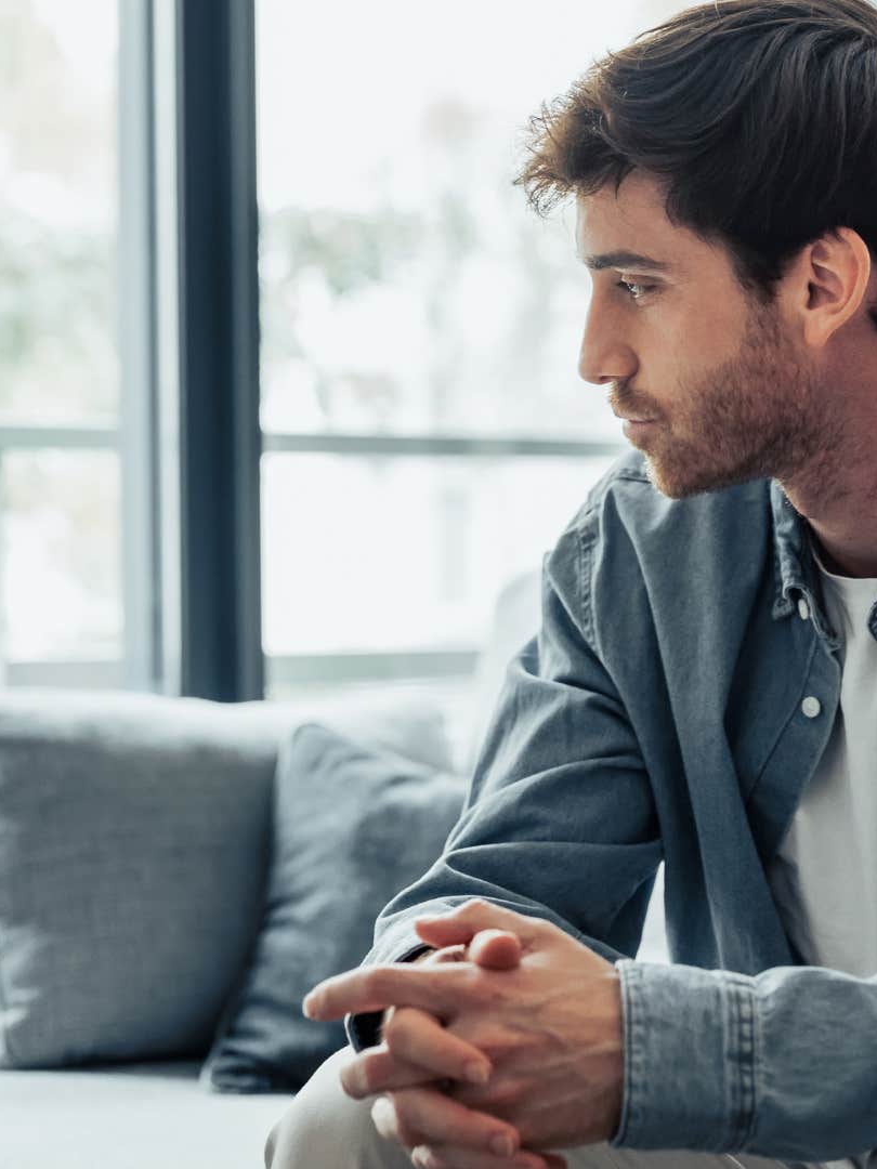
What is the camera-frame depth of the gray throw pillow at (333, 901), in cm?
190.7
